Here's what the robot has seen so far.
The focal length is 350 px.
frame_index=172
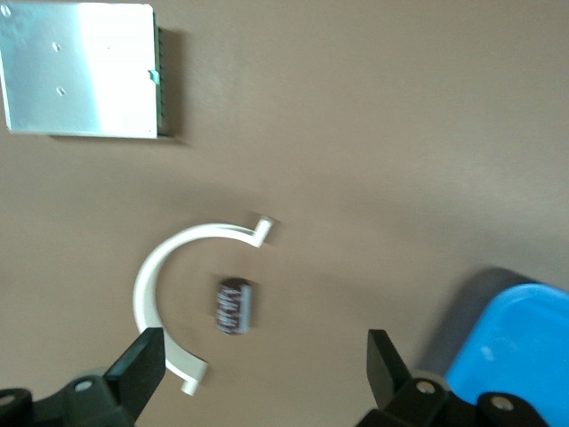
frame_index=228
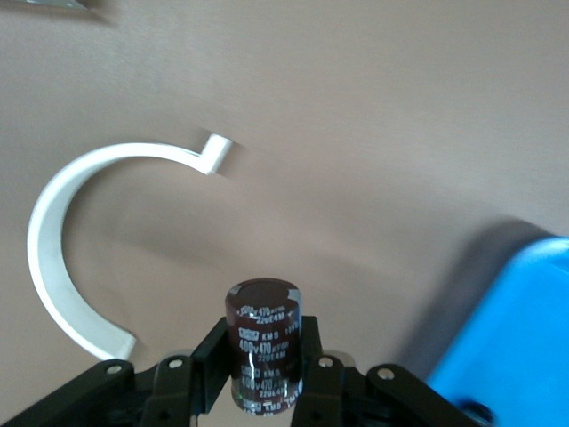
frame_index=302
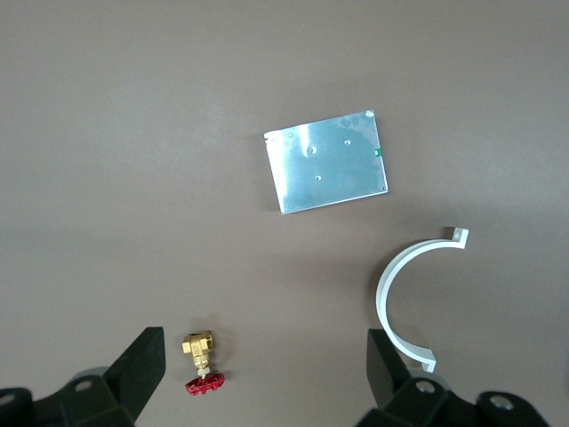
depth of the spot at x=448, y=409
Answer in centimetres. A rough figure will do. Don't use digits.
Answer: Ten centimetres.
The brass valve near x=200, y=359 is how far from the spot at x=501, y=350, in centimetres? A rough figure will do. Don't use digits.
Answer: Forty-one centimetres.
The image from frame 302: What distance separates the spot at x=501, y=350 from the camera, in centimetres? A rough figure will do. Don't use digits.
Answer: Forty-seven centimetres.
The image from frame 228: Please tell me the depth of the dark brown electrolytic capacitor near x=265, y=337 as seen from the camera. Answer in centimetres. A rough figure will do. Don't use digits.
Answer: Thirteen centimetres.
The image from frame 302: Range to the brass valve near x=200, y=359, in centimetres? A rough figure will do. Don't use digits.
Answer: Forty-six centimetres.
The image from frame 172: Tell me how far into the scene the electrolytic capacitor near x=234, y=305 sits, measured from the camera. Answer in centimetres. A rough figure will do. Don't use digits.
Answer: Thirty-two centimetres.
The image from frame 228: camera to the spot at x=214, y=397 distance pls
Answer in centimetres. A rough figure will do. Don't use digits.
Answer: Thirteen centimetres.
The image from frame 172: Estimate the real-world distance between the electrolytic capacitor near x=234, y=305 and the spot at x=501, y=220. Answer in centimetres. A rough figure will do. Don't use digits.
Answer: Twenty-six centimetres.
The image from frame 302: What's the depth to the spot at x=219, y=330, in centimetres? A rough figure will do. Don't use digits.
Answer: Forty-eight centimetres.
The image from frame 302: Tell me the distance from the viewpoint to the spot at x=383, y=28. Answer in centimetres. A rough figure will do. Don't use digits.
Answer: Forty-two centimetres.
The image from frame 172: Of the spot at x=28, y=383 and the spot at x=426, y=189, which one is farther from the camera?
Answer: The spot at x=28, y=383.
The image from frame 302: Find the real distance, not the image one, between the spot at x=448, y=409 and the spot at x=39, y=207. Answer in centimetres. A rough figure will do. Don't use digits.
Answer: Fifty-three centimetres.
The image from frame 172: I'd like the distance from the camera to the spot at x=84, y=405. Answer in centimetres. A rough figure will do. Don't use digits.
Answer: Nine centimetres.
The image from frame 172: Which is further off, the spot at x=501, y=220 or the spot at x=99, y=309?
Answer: The spot at x=99, y=309.
